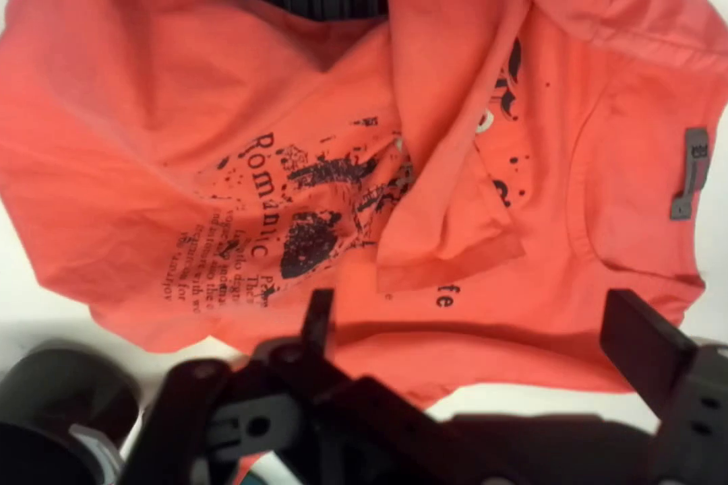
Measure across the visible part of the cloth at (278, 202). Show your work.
Physical size ≈ 42.9 cm
Endpoints: (4, 202), (670, 202)
Size in pixels = 670 - 4 = 666 px
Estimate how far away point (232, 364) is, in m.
0.412
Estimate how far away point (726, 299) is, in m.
0.386
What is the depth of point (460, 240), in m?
0.336
